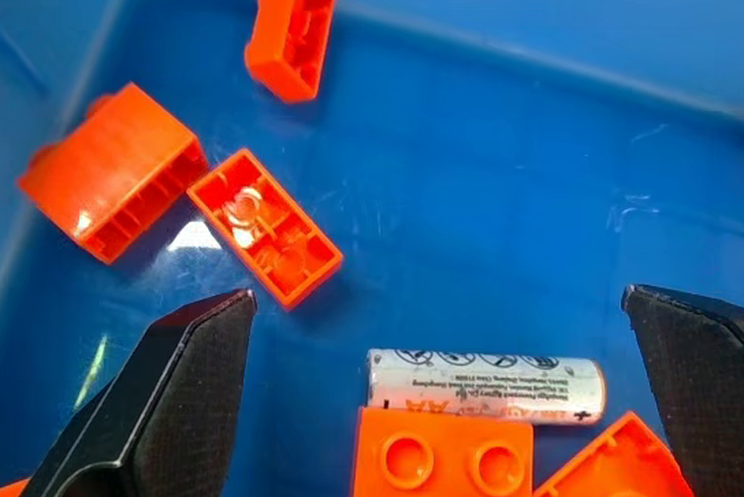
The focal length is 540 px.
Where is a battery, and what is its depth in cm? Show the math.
Location: (520, 388)
Edges: (369, 381), (604, 393)
Apparent size = sqrt((604 - 369)^2 + (393 - 381)^2) = 235 px
Physical size: about 5.4 cm
Depth = focal length * physical size / apparent size = 540 * 5.4 / 235 = 12.4 cm
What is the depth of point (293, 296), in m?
0.121
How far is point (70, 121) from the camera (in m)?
0.135
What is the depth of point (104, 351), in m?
0.121
